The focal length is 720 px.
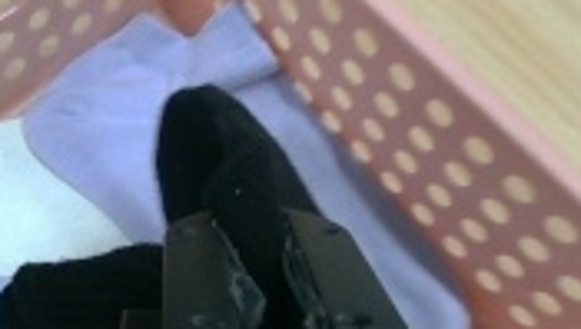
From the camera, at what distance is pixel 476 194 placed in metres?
0.222

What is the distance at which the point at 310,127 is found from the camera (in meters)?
0.263

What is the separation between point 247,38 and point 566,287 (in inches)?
5.12

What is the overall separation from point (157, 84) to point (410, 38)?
0.342ft

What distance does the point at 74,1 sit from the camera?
0.255 metres

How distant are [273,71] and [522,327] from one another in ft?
0.391

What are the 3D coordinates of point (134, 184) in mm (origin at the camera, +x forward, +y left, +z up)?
(257, 57, -7)

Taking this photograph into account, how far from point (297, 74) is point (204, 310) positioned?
0.600 feet

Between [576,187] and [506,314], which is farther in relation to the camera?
[506,314]

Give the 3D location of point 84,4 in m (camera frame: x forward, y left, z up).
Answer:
(0.260, 0.075, 0.058)

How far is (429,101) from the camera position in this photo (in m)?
0.215

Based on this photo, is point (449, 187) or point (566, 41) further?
point (566, 41)

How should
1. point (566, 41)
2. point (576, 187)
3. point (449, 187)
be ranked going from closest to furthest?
point (576, 187) < point (449, 187) < point (566, 41)

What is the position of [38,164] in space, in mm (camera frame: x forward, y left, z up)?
(258, 93, 0)

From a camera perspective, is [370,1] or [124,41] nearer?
[370,1]

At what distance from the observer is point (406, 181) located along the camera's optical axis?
24.6cm

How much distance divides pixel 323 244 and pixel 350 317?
0.061ft

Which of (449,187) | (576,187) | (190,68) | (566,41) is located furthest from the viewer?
(566,41)

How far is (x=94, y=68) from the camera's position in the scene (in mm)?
275

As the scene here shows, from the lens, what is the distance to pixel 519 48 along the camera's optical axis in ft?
1.016

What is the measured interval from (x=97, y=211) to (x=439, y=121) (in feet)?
0.396

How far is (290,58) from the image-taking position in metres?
0.256

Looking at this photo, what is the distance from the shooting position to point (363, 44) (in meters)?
0.223
